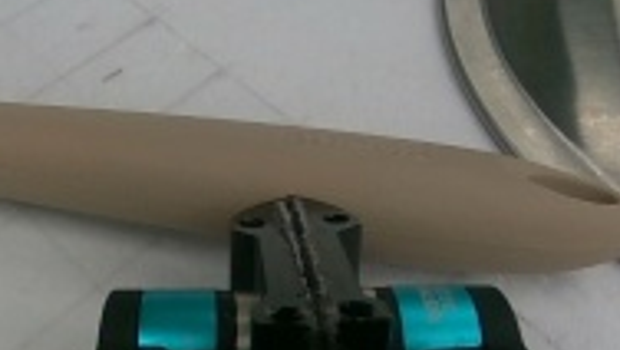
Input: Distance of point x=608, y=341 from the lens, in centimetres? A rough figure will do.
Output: Looks like 12 cm.
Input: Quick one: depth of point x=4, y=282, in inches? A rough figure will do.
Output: Depth: 4 in.
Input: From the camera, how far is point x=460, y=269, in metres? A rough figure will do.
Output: Looks like 0.10 m.
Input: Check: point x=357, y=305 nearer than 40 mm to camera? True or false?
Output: False.
